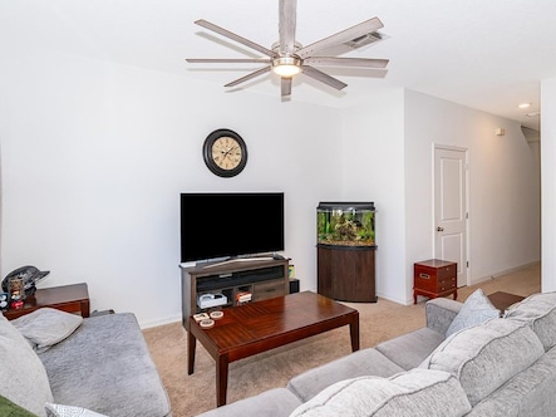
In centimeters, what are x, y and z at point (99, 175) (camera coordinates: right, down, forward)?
(-169, -32, 319)

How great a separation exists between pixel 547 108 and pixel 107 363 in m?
4.79

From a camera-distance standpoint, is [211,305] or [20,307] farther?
[211,305]

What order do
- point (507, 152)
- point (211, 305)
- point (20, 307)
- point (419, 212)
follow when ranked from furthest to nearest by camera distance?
point (507, 152) > point (419, 212) > point (211, 305) > point (20, 307)

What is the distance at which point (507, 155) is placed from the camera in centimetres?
554

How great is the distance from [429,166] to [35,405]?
174 inches

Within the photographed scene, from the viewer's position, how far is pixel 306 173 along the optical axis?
4537mm

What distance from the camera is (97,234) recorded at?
3200 millimetres

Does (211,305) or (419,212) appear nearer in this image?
(211,305)

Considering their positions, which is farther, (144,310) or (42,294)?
(144,310)

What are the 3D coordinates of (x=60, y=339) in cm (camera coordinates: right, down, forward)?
(-130, 78, 205)

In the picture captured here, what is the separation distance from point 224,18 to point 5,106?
2006 millimetres

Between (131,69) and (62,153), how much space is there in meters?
1.05

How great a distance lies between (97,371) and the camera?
176 centimetres

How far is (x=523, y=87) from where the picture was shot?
13.0ft

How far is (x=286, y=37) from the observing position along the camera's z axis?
5.97ft

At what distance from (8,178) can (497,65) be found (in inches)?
183

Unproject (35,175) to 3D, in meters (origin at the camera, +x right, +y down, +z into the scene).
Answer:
(-2.11, -0.29, 2.91)

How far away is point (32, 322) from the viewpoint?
2.10 meters

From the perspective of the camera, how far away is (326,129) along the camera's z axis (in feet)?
15.5

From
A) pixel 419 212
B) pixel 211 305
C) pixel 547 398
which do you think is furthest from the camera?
pixel 419 212

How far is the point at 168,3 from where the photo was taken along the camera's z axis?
7.18ft

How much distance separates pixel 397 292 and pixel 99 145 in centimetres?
375
